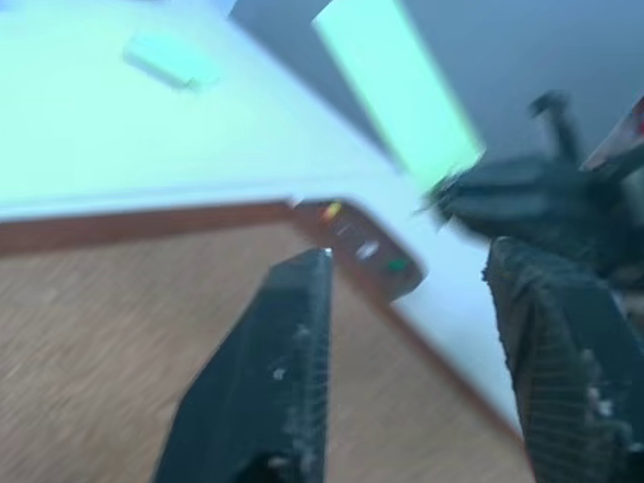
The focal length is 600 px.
The difference in camera distance, pixel 362,286 minus pixel 164,327, is 0.116 m.
From pixel 50,436 to pixel 422,265 it is 0.325 m.
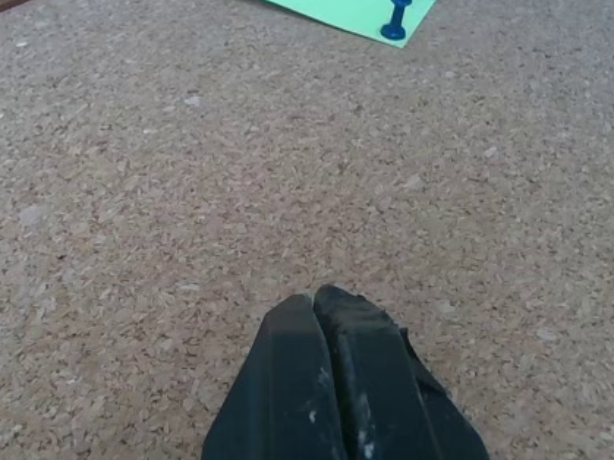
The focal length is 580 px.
The difference in camera distance, pixel 299,87 minus pixel 305,399, is 0.092 m.
From pixel 539,388 to pixel 469,107 it is 0.084 m.
